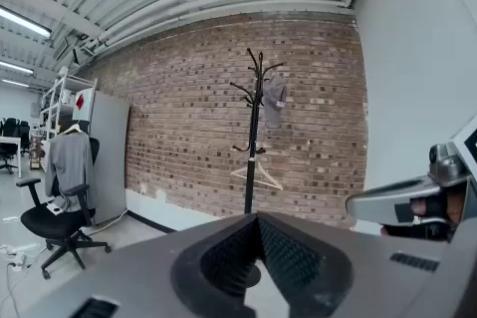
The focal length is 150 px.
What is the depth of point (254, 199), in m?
1.329
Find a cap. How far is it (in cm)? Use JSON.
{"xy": [275, 91], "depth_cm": 81.8}
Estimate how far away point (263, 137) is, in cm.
135.8
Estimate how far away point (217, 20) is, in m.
1.564
